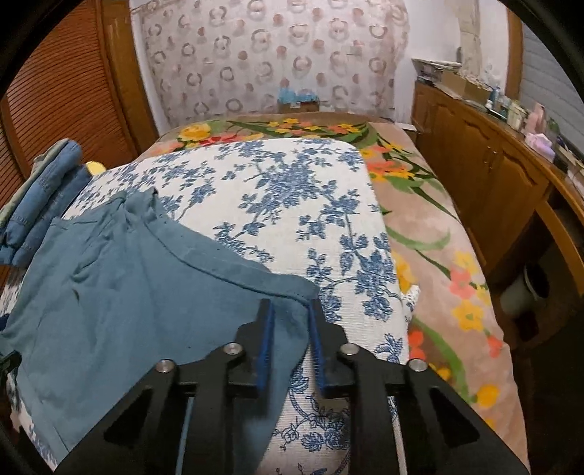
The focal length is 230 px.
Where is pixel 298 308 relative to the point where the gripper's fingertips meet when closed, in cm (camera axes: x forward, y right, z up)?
(-0.9, 0.6, 0.8)

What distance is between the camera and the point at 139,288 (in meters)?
0.138

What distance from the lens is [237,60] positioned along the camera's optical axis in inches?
53.96

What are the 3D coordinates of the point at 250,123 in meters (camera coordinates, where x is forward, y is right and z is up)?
(1.070, -0.189, 0.693)

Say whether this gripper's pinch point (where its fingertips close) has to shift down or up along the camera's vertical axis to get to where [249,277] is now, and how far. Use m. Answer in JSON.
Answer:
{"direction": "up", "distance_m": 0.023}

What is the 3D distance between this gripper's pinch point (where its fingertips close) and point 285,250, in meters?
0.046

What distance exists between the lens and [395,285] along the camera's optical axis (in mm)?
133

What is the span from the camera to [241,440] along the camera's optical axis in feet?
0.270

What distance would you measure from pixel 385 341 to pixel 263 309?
0.069m

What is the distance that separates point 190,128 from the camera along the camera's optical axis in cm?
111.0

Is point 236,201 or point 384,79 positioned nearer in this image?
point 236,201

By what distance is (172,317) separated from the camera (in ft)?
0.404

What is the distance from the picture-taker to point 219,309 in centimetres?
12.4

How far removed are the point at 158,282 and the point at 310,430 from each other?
0.130 meters

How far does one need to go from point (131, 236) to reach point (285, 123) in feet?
3.573

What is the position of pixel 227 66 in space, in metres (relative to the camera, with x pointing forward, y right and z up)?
(1.411, -0.489, 1.571)

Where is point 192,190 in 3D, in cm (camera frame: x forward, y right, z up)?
(21.5, -9.5, 6.5)

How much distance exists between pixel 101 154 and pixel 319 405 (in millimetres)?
1358

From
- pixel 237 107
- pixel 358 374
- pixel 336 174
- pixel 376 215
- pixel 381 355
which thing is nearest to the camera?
pixel 358 374

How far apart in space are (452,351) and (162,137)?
1.561 metres

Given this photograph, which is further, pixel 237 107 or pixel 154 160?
pixel 237 107

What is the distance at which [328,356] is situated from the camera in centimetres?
7.8

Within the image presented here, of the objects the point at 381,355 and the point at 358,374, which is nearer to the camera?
the point at 358,374

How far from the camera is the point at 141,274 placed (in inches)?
5.73

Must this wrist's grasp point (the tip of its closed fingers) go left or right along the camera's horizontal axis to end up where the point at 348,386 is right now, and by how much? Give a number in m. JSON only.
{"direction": "right", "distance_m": 0.019}

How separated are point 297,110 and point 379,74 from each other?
0.785 meters

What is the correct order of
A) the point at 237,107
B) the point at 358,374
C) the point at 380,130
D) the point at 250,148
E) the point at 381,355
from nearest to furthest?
1. the point at 358,374
2. the point at 381,355
3. the point at 250,148
4. the point at 380,130
5. the point at 237,107
